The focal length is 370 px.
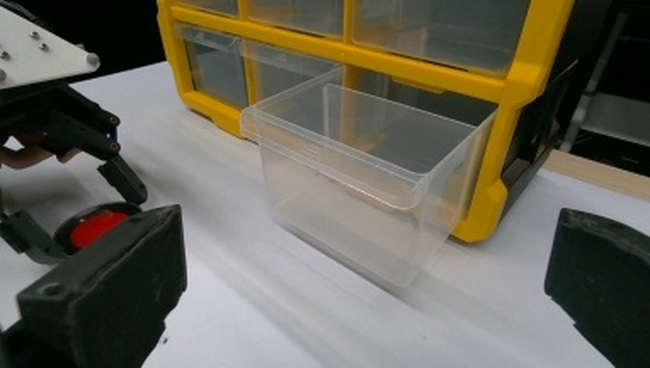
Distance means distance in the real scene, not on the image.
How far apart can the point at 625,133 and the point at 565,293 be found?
162.5cm

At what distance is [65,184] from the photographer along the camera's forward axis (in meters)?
0.339

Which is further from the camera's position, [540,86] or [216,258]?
[216,258]

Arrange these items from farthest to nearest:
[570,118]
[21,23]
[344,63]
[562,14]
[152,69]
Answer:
1. [570,118]
2. [152,69]
3. [344,63]
4. [21,23]
5. [562,14]

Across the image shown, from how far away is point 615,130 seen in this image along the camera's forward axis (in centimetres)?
134.1

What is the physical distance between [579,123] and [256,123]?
61.16 inches

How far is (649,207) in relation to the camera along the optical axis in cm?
30.1

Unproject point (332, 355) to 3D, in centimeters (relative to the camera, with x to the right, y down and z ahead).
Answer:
(0.4, 9.3, 19.9)

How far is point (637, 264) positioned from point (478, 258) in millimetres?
197

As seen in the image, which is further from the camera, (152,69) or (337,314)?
(152,69)

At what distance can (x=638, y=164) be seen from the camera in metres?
1.542

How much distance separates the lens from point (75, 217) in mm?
281

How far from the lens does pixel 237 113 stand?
403 millimetres

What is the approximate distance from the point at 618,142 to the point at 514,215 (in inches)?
65.44

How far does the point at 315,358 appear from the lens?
197 mm

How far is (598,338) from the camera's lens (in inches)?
3.11

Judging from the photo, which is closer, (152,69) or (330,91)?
(330,91)

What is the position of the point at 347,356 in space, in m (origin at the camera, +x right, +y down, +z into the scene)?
(0.012, 0.093, 0.198)

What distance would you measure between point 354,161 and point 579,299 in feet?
0.353

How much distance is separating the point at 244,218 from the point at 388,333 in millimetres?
143

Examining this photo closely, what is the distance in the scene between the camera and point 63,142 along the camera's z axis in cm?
26.8

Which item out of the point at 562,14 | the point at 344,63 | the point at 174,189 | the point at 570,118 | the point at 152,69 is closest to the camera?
the point at 562,14

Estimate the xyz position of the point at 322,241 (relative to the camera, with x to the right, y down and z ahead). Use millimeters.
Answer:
(-2, 38, 244)
